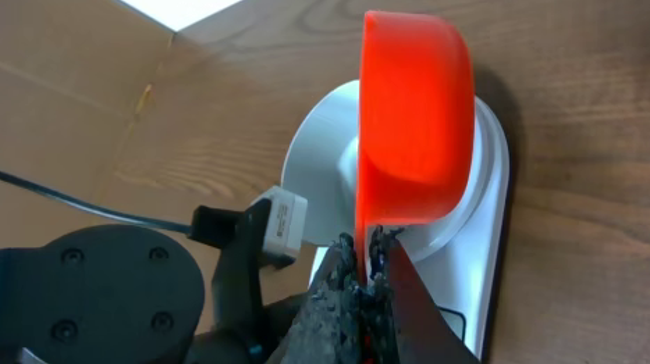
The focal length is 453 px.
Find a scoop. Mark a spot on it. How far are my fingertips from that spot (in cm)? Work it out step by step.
Where the fingertips would meet: at (351, 282), depth ≈ 9.5 cm
Scoop: at (416, 120), depth ≈ 9.1 cm
Forward = object depth − fingertip depth = 9.1 − 9.5 = -0.4 cm
Right of the fingertips ≈ 1.3 cm
Down from the fingertips ≈ -3.4 cm
Total distance = √(forward² + right² + down²) = √((-0.4)² + 1.3² + (-3.4)²) = 3.7 cm
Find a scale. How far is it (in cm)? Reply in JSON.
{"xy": [491, 203], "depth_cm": 28.2}
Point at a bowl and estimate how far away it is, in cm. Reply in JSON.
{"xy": [317, 153], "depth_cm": 35.3}
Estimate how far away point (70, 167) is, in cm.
86.4
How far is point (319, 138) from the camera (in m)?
0.353
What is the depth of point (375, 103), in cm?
9.1
